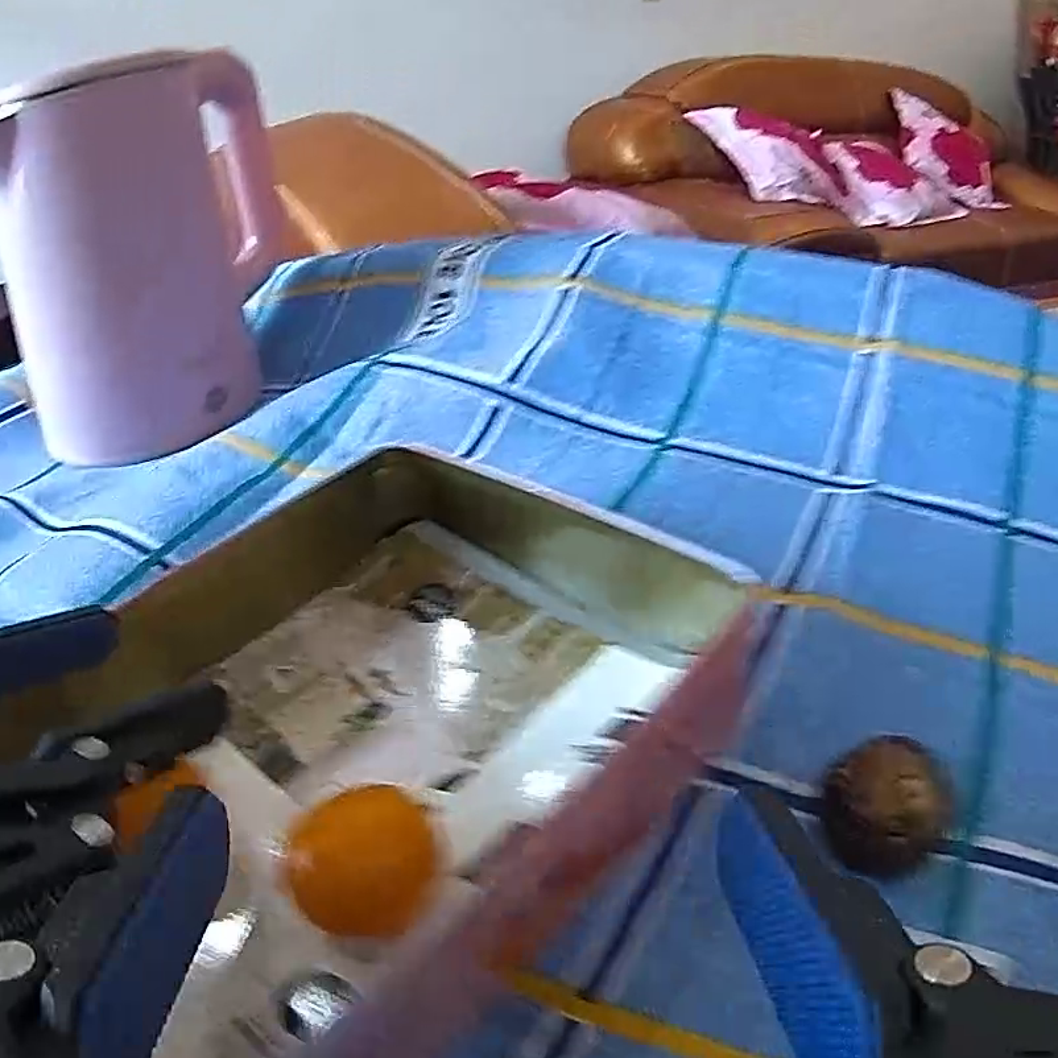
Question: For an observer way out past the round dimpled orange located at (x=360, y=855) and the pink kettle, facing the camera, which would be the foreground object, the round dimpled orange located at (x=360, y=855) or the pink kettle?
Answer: the pink kettle

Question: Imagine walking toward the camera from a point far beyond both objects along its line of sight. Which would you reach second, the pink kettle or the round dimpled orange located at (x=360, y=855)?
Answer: the round dimpled orange

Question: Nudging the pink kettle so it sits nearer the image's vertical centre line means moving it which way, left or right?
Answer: right

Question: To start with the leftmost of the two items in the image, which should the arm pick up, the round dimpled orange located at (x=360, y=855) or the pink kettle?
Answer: the pink kettle

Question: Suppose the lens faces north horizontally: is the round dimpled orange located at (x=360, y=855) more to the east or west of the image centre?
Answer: west

